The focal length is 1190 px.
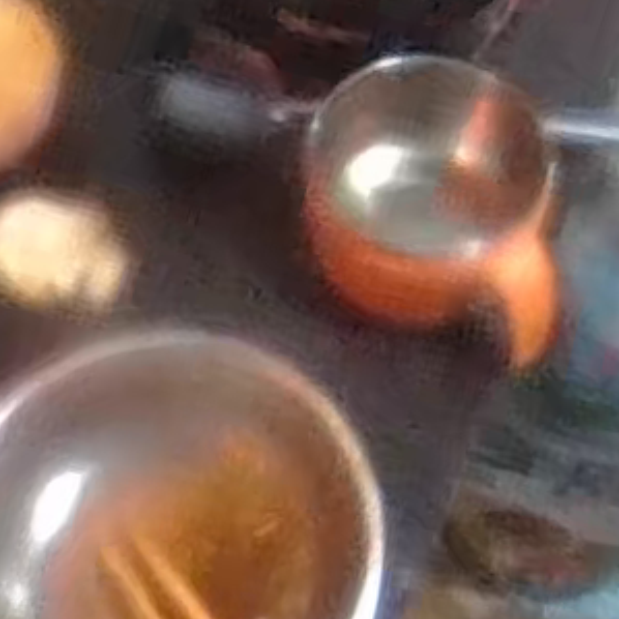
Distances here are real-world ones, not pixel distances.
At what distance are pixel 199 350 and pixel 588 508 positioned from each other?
55.8cm

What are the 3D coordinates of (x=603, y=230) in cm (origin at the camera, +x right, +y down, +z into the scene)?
(20.9, -5.6, 84.5)

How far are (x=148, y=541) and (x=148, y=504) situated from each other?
1.9 centimetres

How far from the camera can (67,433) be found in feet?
2.087

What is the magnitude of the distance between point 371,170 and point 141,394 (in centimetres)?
20.1

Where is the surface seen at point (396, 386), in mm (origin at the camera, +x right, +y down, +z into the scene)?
(73, 63, 1000)

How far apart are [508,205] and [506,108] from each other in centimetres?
6.7

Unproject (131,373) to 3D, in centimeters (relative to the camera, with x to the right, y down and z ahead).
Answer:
(-9.7, 3.4, 65.1)

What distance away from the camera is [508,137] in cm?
72.1

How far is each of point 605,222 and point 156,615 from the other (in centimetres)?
42.2

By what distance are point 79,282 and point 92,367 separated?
9.6 cm

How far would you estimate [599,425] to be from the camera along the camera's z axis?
97.3 cm

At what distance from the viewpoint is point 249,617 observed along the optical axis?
63.0 centimetres

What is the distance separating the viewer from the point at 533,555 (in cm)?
120.5

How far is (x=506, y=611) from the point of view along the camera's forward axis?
1369 millimetres

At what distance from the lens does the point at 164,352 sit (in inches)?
25.75

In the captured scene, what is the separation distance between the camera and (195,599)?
2.063ft

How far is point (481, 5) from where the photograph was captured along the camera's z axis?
0.817m
